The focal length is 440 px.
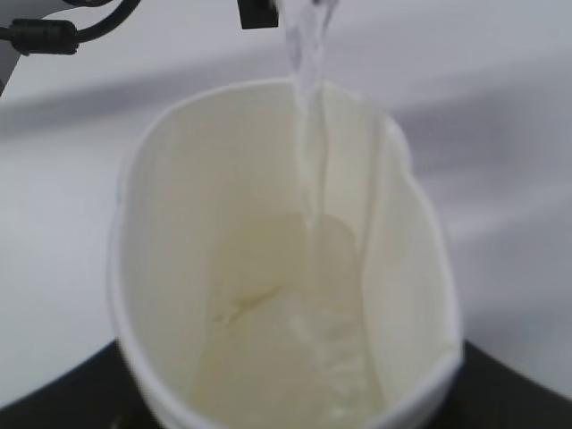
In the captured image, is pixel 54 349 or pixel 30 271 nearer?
pixel 54 349

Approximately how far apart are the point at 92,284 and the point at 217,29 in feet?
1.158

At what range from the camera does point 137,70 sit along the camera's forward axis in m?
0.478

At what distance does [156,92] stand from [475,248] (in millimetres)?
329

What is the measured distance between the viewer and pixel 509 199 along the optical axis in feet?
0.936

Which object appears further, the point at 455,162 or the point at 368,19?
the point at 368,19

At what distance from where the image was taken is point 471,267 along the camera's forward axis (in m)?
0.254

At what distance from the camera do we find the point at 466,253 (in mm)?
262

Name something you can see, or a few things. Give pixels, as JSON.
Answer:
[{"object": "squeezed cup", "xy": [179, 222]}, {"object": "stream", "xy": [307, 134]}]

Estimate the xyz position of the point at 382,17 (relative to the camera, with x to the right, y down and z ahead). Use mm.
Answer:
(105, -200, 488)

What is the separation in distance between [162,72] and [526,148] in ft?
1.156

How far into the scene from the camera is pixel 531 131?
12.89 inches

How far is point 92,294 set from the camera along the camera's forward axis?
0.904ft

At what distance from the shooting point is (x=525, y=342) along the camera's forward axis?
0.724 feet

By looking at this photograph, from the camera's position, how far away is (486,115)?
347mm

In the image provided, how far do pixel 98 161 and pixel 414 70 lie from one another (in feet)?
0.956

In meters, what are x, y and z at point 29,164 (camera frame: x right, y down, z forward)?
(-0.222, -0.030, 0.381)

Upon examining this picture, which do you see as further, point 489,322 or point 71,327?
point 71,327
